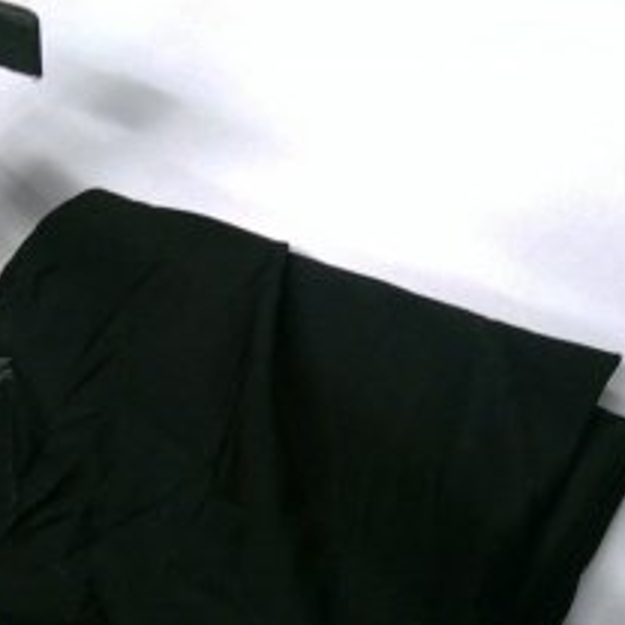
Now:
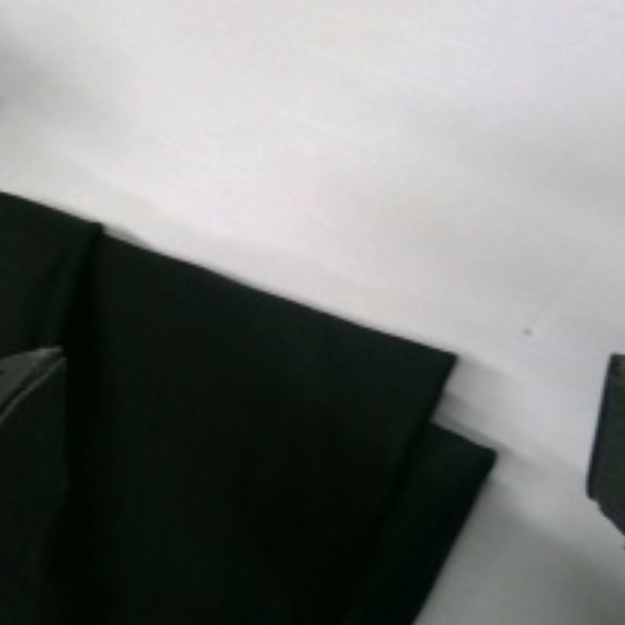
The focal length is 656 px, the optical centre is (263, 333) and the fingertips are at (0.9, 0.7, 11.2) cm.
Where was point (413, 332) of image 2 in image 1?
[573, 341]
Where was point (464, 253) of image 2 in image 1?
[614, 280]
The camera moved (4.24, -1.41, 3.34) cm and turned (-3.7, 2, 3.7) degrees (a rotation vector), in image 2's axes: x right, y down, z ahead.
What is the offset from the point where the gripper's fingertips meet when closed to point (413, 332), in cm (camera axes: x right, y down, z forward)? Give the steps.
Same point in image 1: (573, 341)
Lens distortion: small
With the camera's turn undone = (573, 341) rotated by (3.7, -2, -3.7) degrees = (545, 280)
Disparity in x = 545 − 413 = 132 px
Pixels from centre = 545 − 263 = 282 px
Depth = (focal length × move right − pixels from centre × move ahead) ÷ disparity = (656 × 4.24 − 282 × 3.34) ÷ 132 = (2781.44 − 941.88) ÷ 132 = 1839.56 ÷ 132 = 13.9 cm
Right of the camera = (x − centre x) × depth ÷ focal length = (413 − 263) × 13.9 ÷ 656 = 3.2 cm
Down from the camera = (y − centre y) × depth ÷ focal length = (332 − 333) × 13.9 ÷ 656 = 0.0 cm
From the fingertips = (right, down, depth) − fingertips = (3.2, 0.0, 13.9) − (0.9, 0.7, 11.2) = (2.3, -0.7, 2.7) cm
Between the fingers? no
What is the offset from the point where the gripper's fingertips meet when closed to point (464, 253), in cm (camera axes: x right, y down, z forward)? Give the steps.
Same point in image 1: (614, 280)
Lens distortion: small
With the camera's turn undone = (614, 280) rotated by (3.7, -2, -3.7) degrees = (582, 217)
Disparity in x = 582 − 464 = 118 px
Pixels from centre = 582 − 263 = 319 px
Depth = (focal length × move right − pixels from centre × move ahead) ÷ disparity = (656 × 4.24 − 319 × 3.34) ÷ 118 = (2781.44 − 1065.46) ÷ 118 = 1715.98 ÷ 118 = 14.5 cm
Right of the camera = (x − centre x) × depth ÷ focal length = (464 − 263) × 14.5 ÷ 656 = 4.4 cm
Down from the camera = (y − centre y) × depth ÷ focal length = (253 − 333) × 14.5 ÷ 656 = -1.8 cm
From the fingertips = (right, down, depth) − fingertips = (4.4, -1.8, 14.5) − (0.9, 0.7, 11.2) = (3.5, -2.5, 3.3) cm
Between the fingers? no
